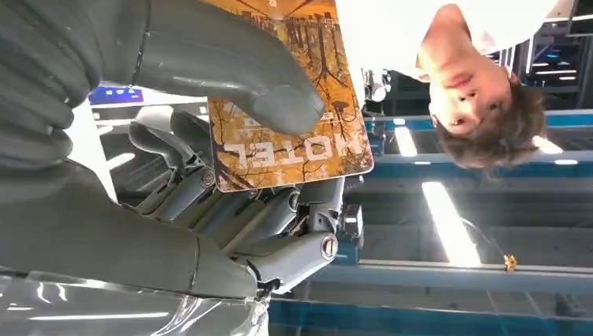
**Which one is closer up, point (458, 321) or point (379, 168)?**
Point (458, 321), it seems.

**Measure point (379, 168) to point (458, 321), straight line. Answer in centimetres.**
It comes to 213 centimetres.

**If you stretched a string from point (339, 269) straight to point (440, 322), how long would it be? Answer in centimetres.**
I'd say 70 centimetres.

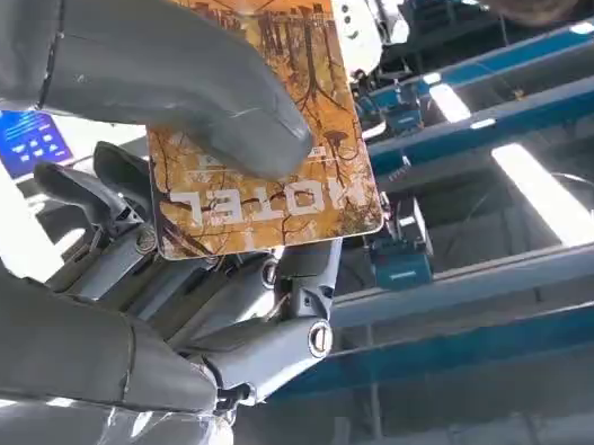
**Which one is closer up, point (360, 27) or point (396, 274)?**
Point (360, 27), it seems.

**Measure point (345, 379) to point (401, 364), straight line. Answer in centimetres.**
It comes to 28 centimetres.

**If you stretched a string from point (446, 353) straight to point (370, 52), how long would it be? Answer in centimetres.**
I'd say 129 centimetres.

